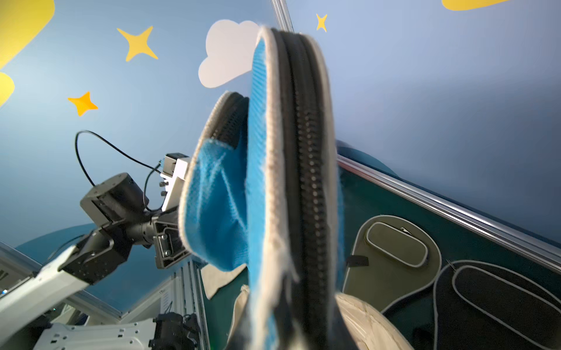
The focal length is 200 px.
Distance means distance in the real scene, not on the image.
As the crow flies, point [505, 91] to point [440, 192] is 11.5 inches.
The depth at point [155, 155] is 27.0 inches.
Between point [215, 22] and point [440, 192], the one more in the foreground is point [440, 192].
The depth of point [433, 102] is 18.1 inches.
